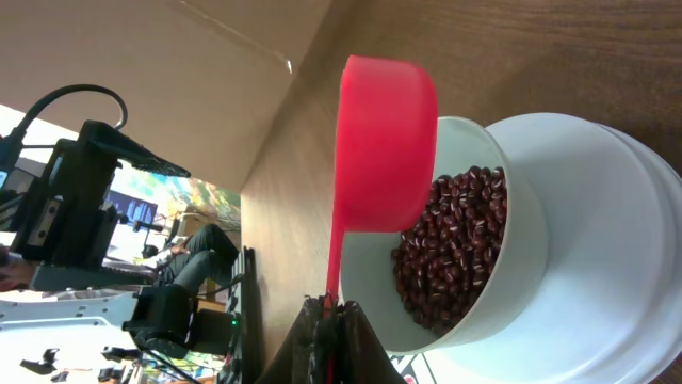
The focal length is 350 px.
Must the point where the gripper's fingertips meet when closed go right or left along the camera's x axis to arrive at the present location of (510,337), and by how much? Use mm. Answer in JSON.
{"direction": "right", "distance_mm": 81}

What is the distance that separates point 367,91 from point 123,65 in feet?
3.064

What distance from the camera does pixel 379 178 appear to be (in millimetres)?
100

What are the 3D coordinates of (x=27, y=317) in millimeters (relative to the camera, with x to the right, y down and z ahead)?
(-397, 161, 438)

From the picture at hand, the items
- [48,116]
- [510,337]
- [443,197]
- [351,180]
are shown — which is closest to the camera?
[351,180]

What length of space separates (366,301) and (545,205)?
10.8 centimetres

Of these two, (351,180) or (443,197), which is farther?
(443,197)

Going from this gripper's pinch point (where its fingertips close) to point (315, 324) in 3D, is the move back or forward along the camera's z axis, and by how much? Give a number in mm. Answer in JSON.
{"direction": "back", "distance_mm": 19}

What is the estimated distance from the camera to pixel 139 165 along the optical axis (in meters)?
0.319

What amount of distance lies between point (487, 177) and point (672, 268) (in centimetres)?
8.7

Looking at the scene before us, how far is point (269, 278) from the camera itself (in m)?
0.578

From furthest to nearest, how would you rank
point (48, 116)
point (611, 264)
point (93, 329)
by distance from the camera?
point (48, 116) > point (93, 329) > point (611, 264)

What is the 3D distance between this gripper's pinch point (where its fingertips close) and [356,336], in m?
0.025

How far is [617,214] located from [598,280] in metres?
0.027

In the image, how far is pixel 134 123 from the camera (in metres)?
0.891

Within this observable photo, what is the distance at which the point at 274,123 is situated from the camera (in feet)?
3.097

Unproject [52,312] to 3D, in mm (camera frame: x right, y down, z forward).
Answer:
(-374, 158, 448)

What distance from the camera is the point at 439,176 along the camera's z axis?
0.222 metres

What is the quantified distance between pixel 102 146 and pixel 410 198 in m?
0.297

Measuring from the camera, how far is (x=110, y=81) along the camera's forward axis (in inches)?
32.86

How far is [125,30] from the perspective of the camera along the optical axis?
79.3cm

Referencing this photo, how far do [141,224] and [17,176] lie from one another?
234.7 cm

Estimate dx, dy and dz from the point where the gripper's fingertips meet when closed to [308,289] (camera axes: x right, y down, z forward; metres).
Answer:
(-0.037, 0.090, 0.344)

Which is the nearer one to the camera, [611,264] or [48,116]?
[611,264]

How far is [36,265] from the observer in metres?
0.266

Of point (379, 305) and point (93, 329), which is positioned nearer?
point (379, 305)

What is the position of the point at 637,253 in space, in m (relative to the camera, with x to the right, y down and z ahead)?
(0.114, 0.024, 0.130)
